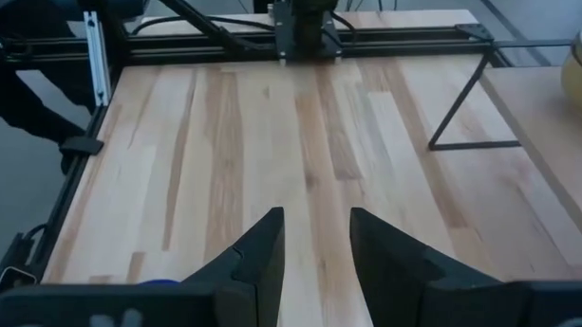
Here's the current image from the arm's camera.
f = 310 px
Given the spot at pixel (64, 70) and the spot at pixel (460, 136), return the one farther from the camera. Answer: the spot at pixel (64, 70)
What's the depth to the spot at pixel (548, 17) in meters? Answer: 2.322 meters
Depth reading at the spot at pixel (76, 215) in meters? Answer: 0.400 meters
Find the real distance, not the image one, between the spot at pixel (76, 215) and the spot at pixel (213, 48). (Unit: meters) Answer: 0.382 meters
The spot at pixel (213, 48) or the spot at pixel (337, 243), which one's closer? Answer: the spot at pixel (337, 243)
